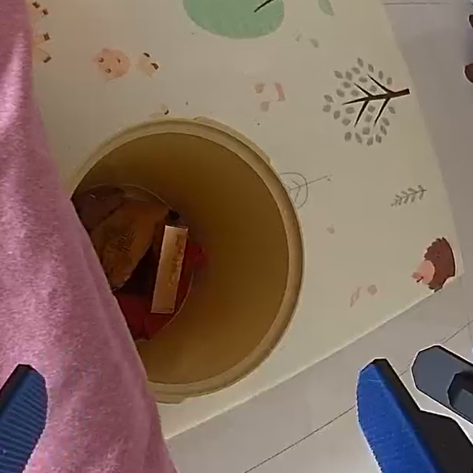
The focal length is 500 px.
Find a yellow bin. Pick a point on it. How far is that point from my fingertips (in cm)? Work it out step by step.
Where the fingertips would meet: at (201, 372), depth ≈ 13.1 cm
Yellow bin: at (224, 189), depth ≈ 61.4 cm
Forward = object depth - fingertip depth = 61.4 - 13.1 = 48.3 cm
Right of the fingertips ≈ 2.9 cm
Down from the fingertips ≈ -10.1 cm
Straight-line distance = √(forward² + right² + down²) = √(48.3² + 2.9² + (-10.1)²) = 49.4 cm
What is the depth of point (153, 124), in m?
0.49
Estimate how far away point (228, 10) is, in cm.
84.0
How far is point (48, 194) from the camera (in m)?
0.22
